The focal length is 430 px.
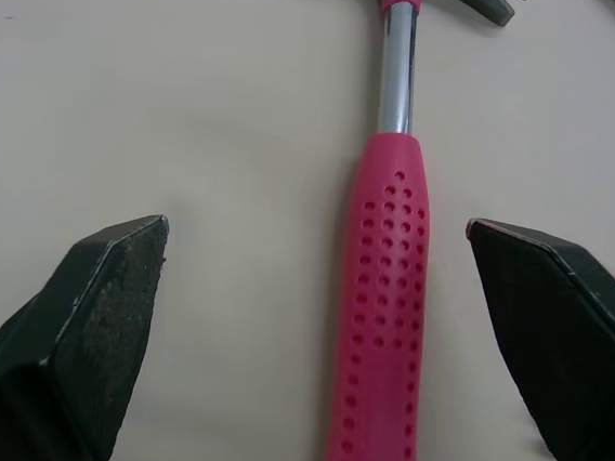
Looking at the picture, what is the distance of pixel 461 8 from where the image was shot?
0.141 metres

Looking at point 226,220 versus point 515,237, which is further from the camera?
point 226,220

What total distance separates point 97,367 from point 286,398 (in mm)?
55

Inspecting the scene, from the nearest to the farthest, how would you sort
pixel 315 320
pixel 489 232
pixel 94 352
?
1. pixel 94 352
2. pixel 489 232
3. pixel 315 320

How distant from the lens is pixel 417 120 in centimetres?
12.9

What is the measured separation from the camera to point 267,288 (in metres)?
0.113

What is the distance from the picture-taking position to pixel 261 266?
0.115m

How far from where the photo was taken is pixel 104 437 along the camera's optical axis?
0.065 meters

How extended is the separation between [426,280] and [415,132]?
4.7cm

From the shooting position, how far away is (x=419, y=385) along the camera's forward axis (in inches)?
4.25

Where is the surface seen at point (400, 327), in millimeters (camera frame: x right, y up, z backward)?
(23, -24, -104)

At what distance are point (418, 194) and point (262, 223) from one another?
0.043 meters

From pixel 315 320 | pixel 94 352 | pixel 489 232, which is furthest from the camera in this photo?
pixel 315 320

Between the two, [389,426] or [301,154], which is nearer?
[389,426]

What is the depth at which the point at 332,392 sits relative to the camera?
104 millimetres

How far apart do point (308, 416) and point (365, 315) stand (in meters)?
0.029

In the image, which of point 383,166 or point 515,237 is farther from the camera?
point 383,166

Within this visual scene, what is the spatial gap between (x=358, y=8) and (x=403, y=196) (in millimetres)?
71

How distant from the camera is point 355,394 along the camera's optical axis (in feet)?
0.328

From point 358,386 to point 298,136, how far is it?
72 millimetres

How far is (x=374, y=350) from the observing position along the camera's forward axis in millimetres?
101

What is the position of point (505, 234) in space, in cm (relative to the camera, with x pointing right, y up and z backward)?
(3.9, -0.1, -8.3)

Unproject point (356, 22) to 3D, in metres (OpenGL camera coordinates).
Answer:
(0.016, 0.068, -0.137)
